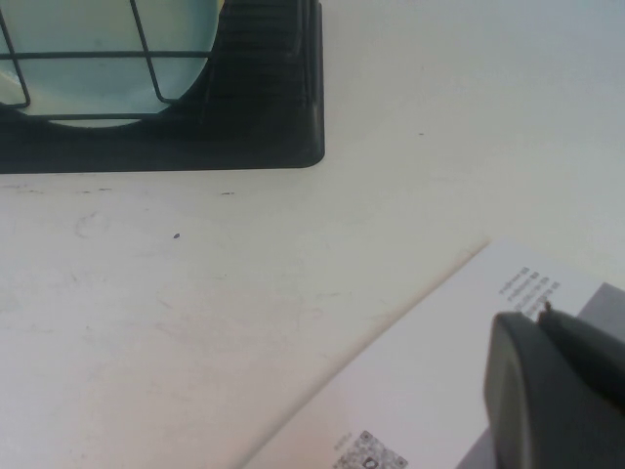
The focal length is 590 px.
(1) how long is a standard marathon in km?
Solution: about 42.2 km
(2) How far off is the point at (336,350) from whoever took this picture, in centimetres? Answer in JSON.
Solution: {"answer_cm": 27.8}
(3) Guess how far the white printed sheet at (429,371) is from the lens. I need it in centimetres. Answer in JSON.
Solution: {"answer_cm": 26.0}
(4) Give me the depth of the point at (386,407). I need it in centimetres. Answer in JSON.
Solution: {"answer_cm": 24.5}
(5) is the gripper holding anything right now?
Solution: No, it doesn't appear to be holding anything.
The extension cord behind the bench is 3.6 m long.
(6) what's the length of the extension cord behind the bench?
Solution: The extension cord behind the bench is 3.6 m long.
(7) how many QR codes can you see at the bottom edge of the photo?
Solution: just one
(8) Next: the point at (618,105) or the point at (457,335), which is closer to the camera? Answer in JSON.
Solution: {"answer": "point at (457,335)"}
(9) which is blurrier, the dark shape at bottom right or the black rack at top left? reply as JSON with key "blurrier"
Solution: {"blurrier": "dark shape at bottom right"}
